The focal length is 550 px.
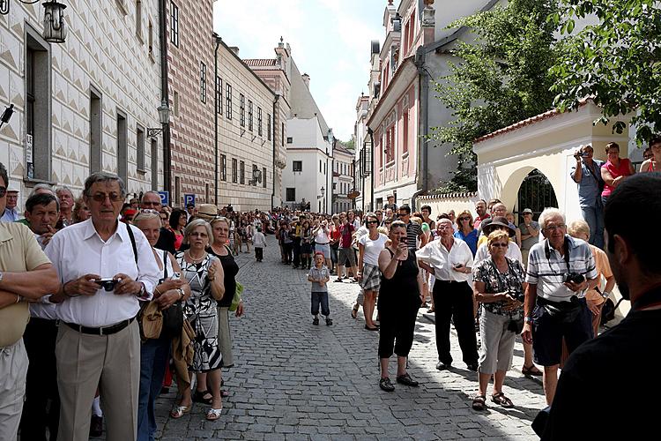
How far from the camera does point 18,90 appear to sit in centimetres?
764

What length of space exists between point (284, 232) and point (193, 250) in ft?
53.4

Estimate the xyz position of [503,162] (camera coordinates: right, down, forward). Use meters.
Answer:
(3.85, -1.28, 12.29)

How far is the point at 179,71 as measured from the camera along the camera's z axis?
2259 cm

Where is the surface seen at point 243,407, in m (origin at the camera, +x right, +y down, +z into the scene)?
(-0.85, 1.84, 5.42)

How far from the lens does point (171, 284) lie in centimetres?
422

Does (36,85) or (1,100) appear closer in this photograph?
(1,100)

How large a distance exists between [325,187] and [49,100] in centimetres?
6542

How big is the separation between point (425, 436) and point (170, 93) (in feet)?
61.9

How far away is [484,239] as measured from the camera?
23.5ft

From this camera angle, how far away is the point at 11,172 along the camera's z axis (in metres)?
7.38

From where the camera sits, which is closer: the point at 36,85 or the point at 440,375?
the point at 440,375

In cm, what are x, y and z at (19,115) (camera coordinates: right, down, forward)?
(-429, -145, 764)

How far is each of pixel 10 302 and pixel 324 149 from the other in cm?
7051

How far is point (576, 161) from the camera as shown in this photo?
845 centimetres

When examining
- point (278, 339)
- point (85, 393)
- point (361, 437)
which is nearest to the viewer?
point (85, 393)

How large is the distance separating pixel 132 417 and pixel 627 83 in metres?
7.27

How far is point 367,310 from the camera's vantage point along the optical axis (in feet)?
30.7

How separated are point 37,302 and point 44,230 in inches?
50.2

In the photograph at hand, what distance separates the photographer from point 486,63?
631 inches

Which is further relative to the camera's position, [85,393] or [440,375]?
[440,375]

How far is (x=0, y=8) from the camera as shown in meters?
6.70

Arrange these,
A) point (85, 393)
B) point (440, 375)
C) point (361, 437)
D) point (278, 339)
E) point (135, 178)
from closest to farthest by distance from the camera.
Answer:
point (85, 393) → point (361, 437) → point (440, 375) → point (278, 339) → point (135, 178)
